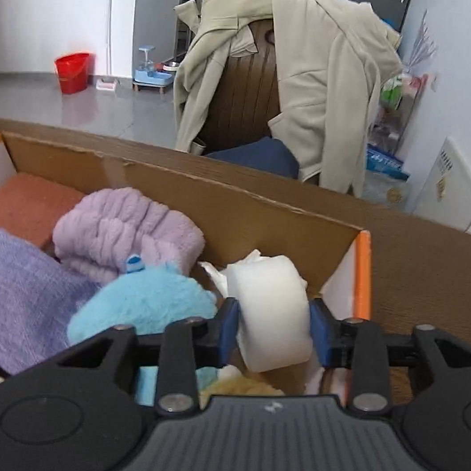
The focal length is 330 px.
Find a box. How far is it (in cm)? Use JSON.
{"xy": [329, 251], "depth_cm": 21.3}
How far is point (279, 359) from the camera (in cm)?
13.8
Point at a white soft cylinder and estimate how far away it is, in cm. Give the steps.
Location: (269, 291)
Edges: (261, 260), (281, 366)
Size in the image = sqrt((281 - 261)**2 + (366 - 260)**2) = 108 px
True size ~ 5.0 cm
Depth = focal length * true size / size in the image = 330 * 5.0 / 108 = 15.3 cm
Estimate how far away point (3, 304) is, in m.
0.14
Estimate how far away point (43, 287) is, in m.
0.16
